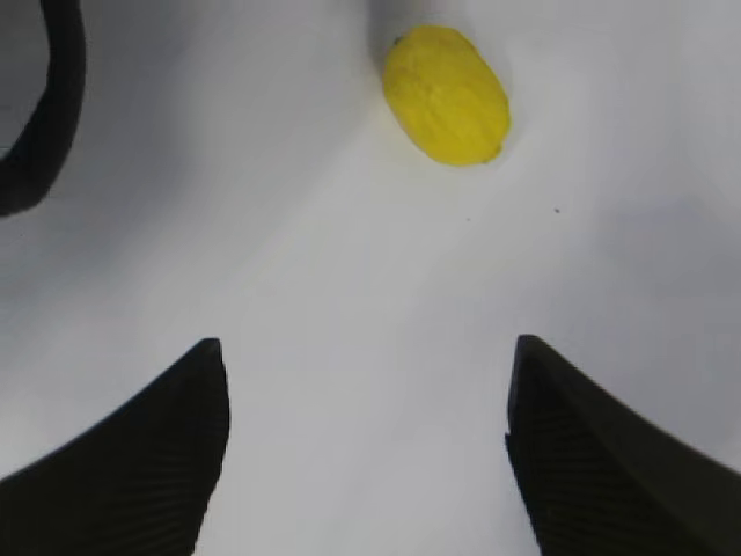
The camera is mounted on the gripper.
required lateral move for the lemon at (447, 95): right
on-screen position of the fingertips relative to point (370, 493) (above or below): above
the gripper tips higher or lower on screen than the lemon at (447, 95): lower
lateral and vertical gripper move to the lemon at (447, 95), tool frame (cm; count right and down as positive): (4, -4)
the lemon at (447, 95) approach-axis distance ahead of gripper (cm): 14
